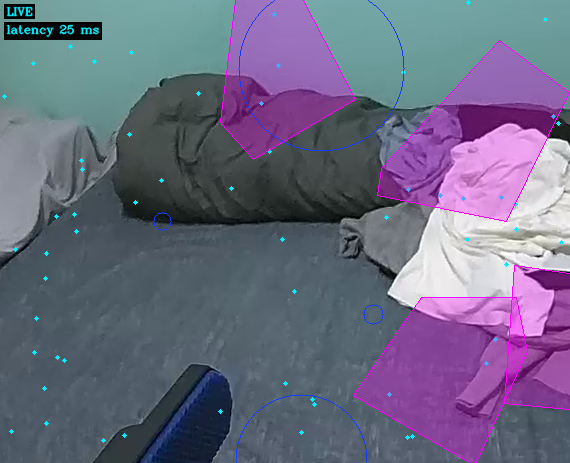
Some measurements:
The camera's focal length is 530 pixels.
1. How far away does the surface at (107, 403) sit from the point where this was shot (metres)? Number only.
0.707
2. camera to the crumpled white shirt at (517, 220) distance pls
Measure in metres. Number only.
0.776
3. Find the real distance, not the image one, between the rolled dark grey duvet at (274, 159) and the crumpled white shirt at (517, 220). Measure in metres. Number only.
0.486
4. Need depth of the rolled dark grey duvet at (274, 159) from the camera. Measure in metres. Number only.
1.045
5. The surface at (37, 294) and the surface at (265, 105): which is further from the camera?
surface at (265, 105)
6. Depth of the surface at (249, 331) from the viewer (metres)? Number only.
0.818
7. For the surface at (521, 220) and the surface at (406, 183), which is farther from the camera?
surface at (406, 183)
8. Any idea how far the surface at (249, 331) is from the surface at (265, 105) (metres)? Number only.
0.598
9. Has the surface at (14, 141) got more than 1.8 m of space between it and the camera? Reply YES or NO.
NO.
